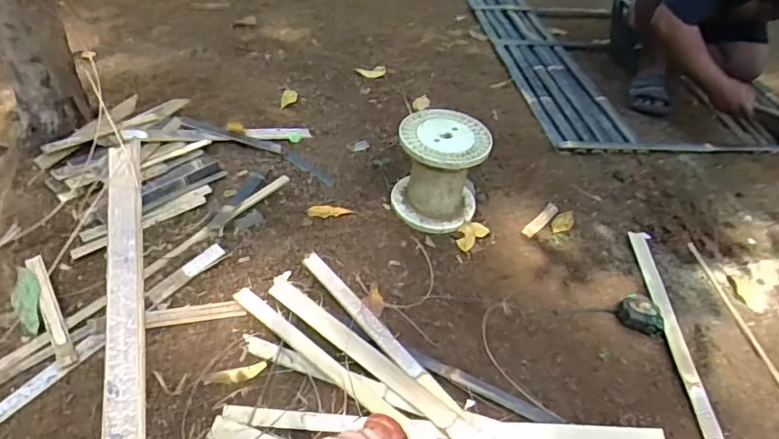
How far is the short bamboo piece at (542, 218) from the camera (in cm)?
133.4
